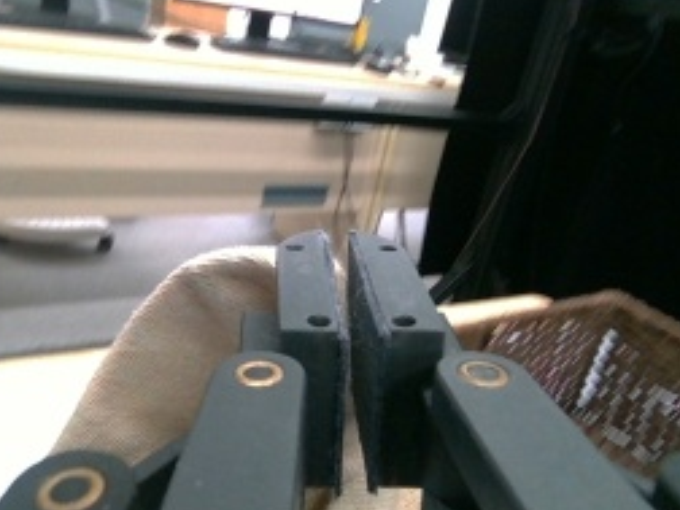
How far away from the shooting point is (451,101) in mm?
1809

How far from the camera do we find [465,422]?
6.5 cm

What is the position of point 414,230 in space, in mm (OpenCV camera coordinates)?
(248, -84, 2051)

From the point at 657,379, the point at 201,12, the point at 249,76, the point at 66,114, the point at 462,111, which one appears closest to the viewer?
the point at 657,379

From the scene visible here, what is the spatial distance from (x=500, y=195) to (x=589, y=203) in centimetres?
23.5

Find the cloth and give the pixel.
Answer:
(165,360)

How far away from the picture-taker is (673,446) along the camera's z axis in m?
0.48

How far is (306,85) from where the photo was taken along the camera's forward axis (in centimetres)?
151.6

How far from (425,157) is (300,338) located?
1.87 m

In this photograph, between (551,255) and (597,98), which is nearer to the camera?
(597,98)

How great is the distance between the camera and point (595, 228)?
1.68m

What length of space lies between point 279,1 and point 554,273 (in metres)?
1.17

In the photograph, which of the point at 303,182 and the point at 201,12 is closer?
the point at 303,182

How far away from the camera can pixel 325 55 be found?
1.84 metres

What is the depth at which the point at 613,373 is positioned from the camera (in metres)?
0.52

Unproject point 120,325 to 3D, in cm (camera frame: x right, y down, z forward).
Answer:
(-61.3, 19.6, 157.1)

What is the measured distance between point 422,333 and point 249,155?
1545mm

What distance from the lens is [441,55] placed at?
2.29m
